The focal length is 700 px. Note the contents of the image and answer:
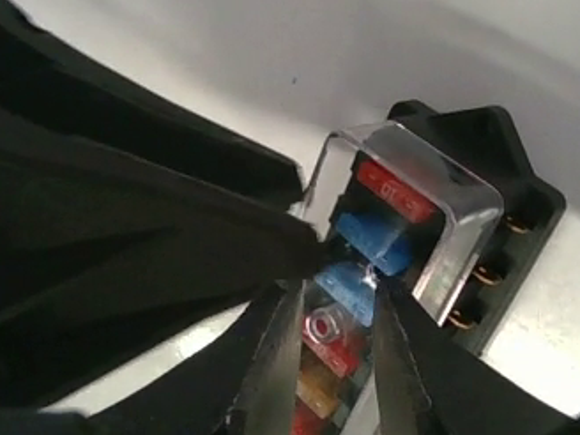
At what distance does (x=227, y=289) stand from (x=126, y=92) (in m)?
0.055

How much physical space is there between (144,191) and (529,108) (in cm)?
9.3

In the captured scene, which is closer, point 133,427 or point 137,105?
point 133,427

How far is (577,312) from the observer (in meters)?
0.166

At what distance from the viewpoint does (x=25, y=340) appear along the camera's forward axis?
159 mm

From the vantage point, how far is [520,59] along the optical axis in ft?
0.544

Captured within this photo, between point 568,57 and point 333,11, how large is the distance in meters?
0.073

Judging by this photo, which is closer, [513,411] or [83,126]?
[513,411]

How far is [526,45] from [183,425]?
0.130 meters

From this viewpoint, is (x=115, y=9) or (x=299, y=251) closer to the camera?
(x=299, y=251)

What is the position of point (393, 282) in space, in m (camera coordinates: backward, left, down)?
(-0.141, -0.021, 0.013)

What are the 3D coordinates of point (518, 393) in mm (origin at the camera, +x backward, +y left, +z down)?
(-84, -29, 22)

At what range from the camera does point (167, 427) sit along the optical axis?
7.3 centimetres

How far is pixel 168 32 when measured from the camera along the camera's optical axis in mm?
257

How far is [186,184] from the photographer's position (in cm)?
15.0

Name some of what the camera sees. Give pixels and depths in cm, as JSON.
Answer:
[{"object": "box", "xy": [425, 227], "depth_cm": 15.4}]

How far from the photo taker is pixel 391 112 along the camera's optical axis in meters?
0.190

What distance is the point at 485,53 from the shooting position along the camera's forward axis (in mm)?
172
